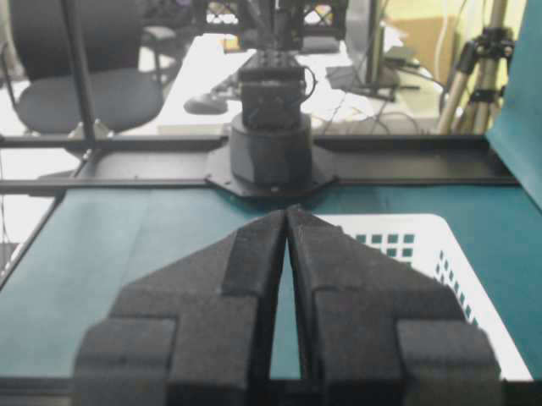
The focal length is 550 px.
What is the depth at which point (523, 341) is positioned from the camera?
1.766ft

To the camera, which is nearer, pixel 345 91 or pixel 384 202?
pixel 384 202

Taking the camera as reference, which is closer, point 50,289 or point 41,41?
point 50,289

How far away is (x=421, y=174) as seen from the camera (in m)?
0.843

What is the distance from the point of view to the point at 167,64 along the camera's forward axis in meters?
2.831

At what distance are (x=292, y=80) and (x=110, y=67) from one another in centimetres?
141.0

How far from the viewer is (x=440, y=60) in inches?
91.81

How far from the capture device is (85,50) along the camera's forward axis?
1923mm

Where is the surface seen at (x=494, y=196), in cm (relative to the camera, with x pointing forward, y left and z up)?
(78.9, -32.5, 2.0)

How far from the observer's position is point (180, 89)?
132.6 centimetres

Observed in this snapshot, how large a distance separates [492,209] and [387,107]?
1.531ft

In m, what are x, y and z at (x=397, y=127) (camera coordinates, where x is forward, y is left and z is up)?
(1.115, -0.263, 0.169)

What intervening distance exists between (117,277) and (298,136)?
1.018 feet

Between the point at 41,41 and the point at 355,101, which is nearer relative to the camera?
the point at 355,101

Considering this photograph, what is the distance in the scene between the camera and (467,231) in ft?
2.319

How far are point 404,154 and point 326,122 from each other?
235 mm

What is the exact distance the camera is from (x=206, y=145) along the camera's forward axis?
0.934 metres
